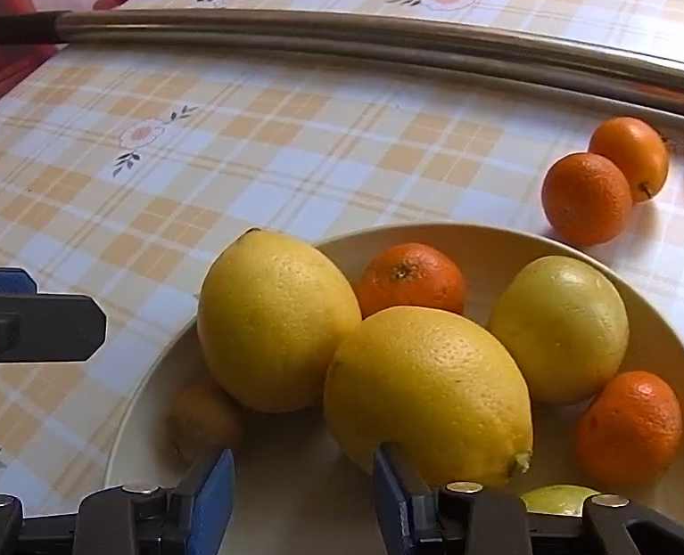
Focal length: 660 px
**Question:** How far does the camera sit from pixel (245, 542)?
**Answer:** ~20.5 centimeters

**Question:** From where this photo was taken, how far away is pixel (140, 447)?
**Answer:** ~21.8 centimeters

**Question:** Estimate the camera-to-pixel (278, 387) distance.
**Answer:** ~20.6 centimeters

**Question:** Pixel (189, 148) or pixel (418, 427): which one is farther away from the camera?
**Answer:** Pixel (189, 148)

